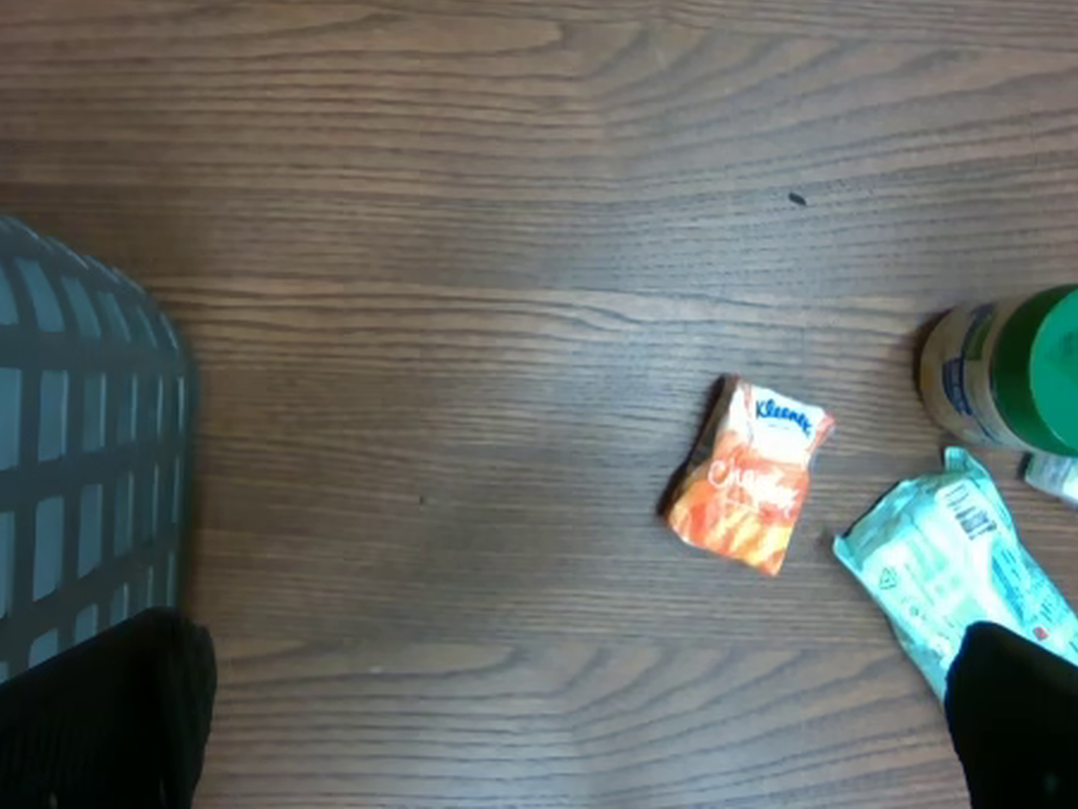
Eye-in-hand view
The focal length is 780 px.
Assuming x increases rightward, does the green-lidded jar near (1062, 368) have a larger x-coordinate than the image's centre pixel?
yes
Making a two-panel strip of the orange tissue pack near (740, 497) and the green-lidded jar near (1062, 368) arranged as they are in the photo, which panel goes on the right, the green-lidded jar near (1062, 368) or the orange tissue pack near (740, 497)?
the green-lidded jar
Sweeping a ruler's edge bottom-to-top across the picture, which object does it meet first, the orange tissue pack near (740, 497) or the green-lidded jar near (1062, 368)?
the orange tissue pack
